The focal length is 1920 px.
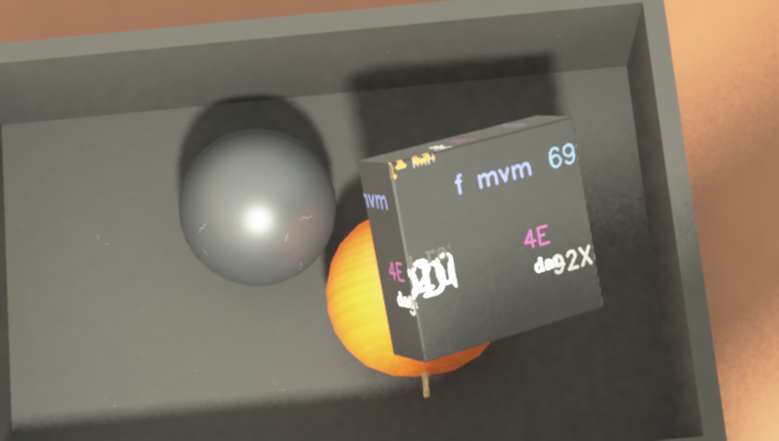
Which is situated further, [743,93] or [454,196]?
[743,93]

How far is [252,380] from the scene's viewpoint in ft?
2.716

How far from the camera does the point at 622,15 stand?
808 mm

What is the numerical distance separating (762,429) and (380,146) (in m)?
0.207

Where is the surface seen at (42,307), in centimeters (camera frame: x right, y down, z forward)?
(-15.1, 3.8, 84.0)

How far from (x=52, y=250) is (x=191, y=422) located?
0.100m

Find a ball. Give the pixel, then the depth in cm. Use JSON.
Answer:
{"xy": [257, 207], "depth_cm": 78.3}

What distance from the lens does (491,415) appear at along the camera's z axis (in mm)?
821

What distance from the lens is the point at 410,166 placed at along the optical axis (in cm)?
72.1

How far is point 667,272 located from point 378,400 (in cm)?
13.4

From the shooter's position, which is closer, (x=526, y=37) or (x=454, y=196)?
(x=454, y=196)

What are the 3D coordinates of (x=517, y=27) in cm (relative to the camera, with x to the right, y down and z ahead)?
(5.4, -8.1, 81.0)

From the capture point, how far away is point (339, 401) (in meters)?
0.824

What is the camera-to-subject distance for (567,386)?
824 millimetres

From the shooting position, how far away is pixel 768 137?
2.812ft

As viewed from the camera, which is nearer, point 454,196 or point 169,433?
point 454,196

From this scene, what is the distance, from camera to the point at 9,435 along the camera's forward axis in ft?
2.685

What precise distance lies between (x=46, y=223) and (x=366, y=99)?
152mm
